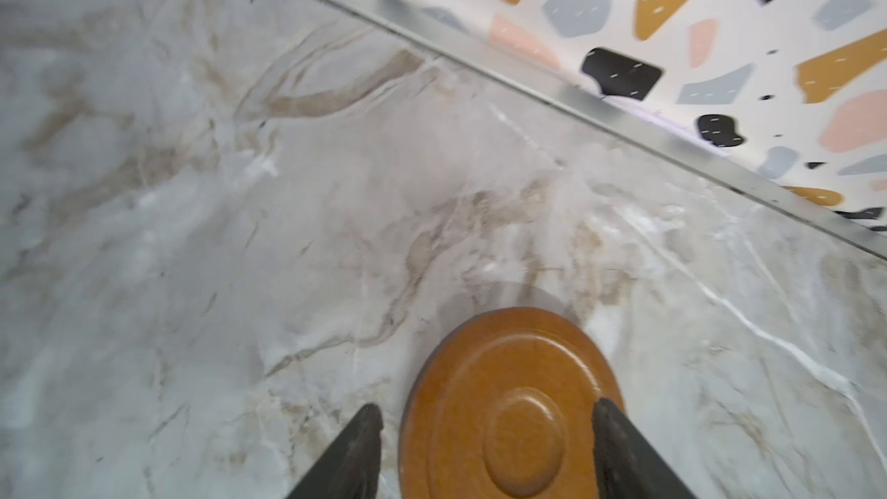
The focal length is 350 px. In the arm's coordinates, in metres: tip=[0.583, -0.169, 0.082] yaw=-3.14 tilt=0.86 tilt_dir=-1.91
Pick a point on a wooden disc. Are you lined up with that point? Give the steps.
Wooden disc: pixel (497, 436)
Going straight down, the gripper lands at: (439, 395)
Gap right in the image ≈ 0.026 m
Gap up in the image ≈ -0.016 m
Image right, in the arm's axes = (cos(yaw), sin(yaw)) = (cos(-3.14), sin(-3.14)) = (-1.000, -0.002)
Image up, in the arm's axes = (-sin(yaw), cos(yaw)) = (0.002, -1.000)
Move = gap right · image right + gap up · image up = 0.026 · (-1.000, -0.002) + (-0.016) · (0.002, -1.000) = (-0.026, 0.016) m
Goal = tip + move = (0.583, -0.169) + (-0.026, 0.016) = (0.557, -0.153) m
Length of the move = √((-0.026)² + 0.016²) = 0.031 m
Lined up (within 0.02 m)? 0.031 ≥ 0.02, so no
